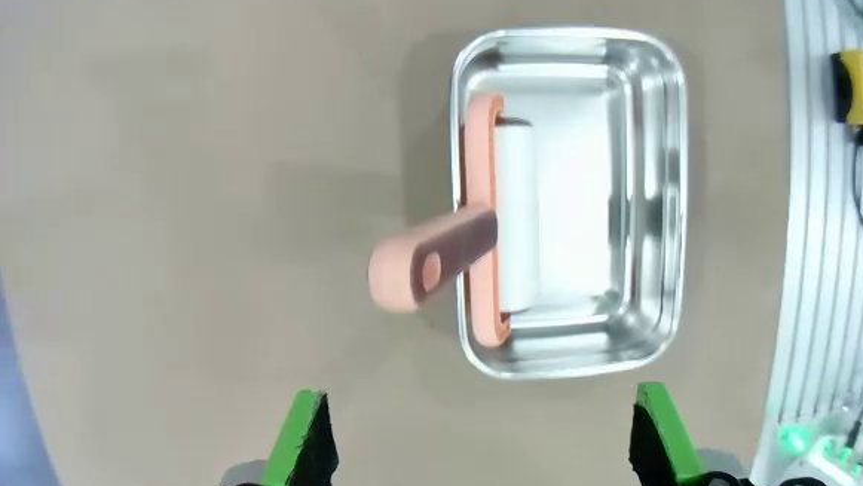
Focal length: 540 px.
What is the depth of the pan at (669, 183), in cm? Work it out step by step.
Real size ≈ 18.7 cm
Edges: (566, 29), (575, 375)
Size in pixels = √((575 - 566)² + (375 - 29)²) = 346 px
Depth = focal length × real size / size in pixels = 540 × 18.7 / 346 = 29.2 cm
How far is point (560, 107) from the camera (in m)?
0.320
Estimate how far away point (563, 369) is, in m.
0.292
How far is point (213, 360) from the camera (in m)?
0.327
